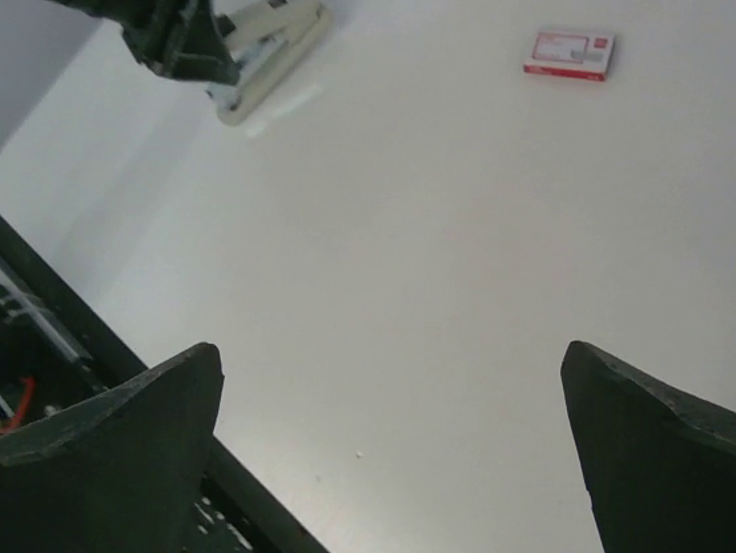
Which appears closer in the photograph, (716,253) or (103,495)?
(103,495)

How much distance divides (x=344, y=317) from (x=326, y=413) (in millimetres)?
80

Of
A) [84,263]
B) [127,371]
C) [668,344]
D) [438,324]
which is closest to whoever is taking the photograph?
[668,344]

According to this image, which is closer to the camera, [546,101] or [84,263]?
[546,101]

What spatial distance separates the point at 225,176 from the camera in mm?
576

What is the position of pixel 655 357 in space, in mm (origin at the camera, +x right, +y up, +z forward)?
(203, -57, 390)

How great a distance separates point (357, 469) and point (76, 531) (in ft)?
1.242

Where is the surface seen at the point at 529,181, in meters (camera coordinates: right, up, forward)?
(0.132, 0.077, 0.463)

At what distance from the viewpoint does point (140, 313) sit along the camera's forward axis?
561mm

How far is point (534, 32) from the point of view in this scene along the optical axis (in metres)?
0.502

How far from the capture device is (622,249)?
16.58 inches

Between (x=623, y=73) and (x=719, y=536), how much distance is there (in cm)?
46.6

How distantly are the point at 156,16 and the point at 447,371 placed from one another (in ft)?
1.159

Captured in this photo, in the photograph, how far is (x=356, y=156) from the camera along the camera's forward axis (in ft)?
1.737

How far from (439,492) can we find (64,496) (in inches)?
14.63

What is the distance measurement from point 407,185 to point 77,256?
36.0 centimetres

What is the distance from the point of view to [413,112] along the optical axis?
52.2 centimetres

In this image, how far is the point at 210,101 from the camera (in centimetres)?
61.4

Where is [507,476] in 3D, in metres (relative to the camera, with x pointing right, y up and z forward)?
(0.100, -0.143, 0.402)

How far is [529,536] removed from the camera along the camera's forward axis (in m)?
0.385

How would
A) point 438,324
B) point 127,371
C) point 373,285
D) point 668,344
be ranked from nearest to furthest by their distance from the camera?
point 668,344 < point 438,324 < point 373,285 < point 127,371

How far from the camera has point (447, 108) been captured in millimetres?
511

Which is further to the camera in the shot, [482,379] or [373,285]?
[373,285]
